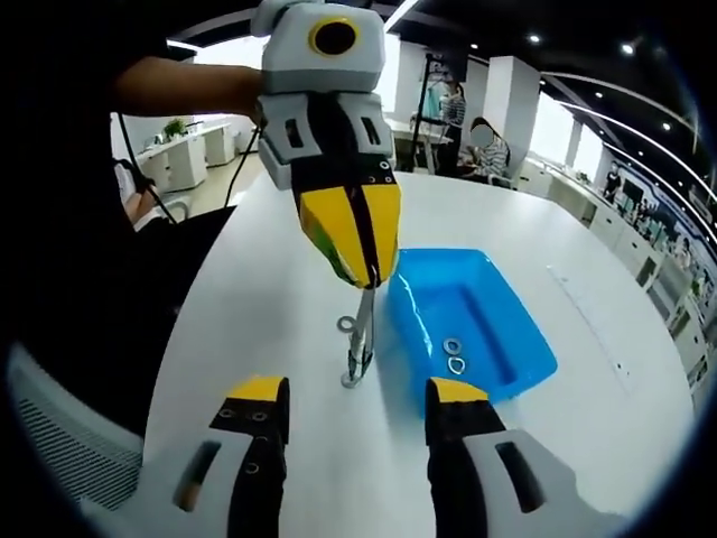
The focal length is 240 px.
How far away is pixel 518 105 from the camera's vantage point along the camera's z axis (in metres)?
2.507

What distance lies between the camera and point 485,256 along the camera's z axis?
0.249 m

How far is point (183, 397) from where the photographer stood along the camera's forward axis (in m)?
0.143

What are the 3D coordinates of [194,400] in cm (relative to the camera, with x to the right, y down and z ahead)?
(-14.1, 10.8, 14.4)

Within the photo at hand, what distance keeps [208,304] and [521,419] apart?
1.132 feet

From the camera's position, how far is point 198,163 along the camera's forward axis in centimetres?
245.3

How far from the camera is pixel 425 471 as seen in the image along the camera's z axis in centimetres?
12.5

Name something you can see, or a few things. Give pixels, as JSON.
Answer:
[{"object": "tweezers", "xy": [361, 331]}]

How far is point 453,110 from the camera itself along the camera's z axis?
148.6 centimetres

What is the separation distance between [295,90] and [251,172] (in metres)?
3.392

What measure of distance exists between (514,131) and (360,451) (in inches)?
179.76

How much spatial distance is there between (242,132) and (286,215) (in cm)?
429.7

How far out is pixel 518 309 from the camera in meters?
0.194

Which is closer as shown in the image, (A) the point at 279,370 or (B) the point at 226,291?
(A) the point at 279,370

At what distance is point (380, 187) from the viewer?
0.111m

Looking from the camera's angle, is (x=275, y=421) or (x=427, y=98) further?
(x=427, y=98)

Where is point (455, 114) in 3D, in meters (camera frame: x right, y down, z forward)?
(0.791, -1.314, 1.517)

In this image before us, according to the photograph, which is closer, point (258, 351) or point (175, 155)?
point (258, 351)
